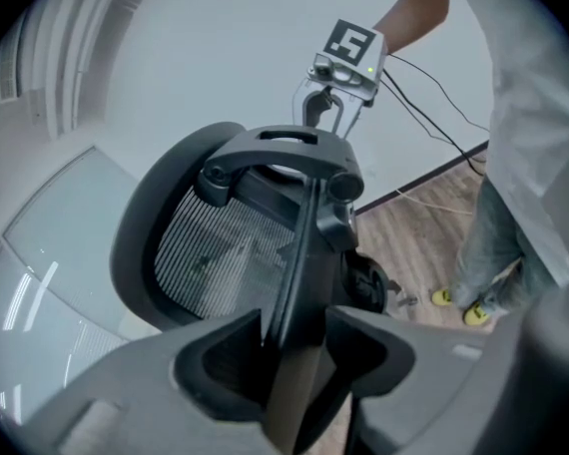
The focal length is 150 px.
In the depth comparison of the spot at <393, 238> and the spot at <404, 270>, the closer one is the spot at <404, 270>.
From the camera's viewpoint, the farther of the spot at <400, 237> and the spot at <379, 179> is the spot at <379, 179>.
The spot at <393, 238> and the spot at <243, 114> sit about 1344 mm from each other.
